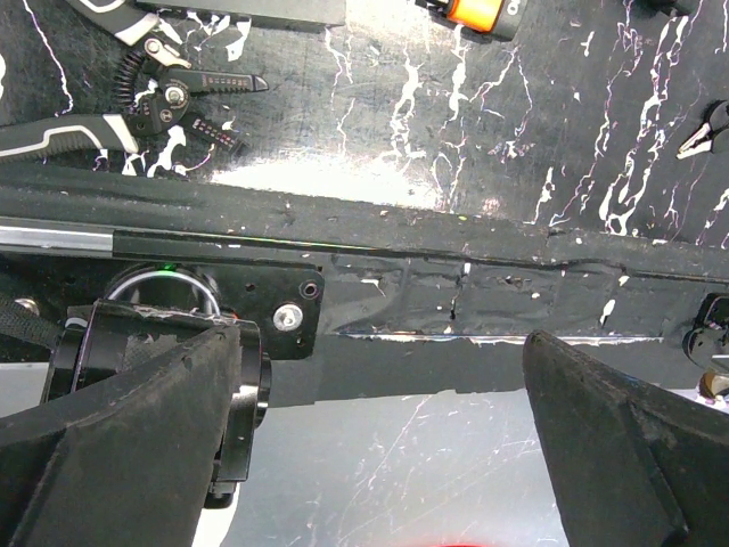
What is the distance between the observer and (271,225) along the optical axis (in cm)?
32.4

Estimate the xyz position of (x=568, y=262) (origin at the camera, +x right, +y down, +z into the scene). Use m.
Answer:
(0.175, -0.009, 0.413)

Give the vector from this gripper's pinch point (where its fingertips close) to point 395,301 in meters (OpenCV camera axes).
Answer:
(0.020, 0.002, 0.222)

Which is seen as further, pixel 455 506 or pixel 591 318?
pixel 455 506

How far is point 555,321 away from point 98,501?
0.412 meters

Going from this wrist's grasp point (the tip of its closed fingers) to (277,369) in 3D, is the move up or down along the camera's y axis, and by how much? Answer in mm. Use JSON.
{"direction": "down", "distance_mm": 50}

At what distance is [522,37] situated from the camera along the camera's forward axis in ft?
1.044

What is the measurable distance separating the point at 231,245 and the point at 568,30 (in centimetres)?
26.7

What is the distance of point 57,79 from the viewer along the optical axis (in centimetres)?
25.2

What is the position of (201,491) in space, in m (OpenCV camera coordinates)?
(-0.040, 0.054, 0.122)

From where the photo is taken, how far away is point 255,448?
38.0cm

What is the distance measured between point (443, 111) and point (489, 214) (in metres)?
0.087

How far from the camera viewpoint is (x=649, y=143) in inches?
15.17

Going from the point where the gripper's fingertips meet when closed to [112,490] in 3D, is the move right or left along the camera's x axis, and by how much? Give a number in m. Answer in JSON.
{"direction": "left", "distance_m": 0.047}

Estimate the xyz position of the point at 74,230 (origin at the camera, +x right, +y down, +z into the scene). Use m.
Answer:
(-0.166, -0.024, 0.288)

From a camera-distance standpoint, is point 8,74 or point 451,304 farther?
point 451,304

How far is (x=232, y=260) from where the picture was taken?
0.317 meters

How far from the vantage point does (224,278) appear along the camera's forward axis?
0.317 meters

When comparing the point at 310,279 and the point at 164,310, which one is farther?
the point at 310,279

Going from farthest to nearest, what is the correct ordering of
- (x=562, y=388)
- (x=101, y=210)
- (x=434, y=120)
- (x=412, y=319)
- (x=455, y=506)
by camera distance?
(x=455, y=506), (x=412, y=319), (x=434, y=120), (x=101, y=210), (x=562, y=388)

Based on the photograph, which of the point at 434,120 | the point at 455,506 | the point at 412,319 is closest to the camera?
the point at 434,120

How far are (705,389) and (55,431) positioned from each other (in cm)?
65.6

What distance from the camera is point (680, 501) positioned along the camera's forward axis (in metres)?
0.067

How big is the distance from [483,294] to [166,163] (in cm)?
24.9

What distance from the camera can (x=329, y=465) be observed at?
41.0cm

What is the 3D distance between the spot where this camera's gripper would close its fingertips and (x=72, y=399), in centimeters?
8.2

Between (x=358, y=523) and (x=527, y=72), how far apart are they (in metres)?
0.402
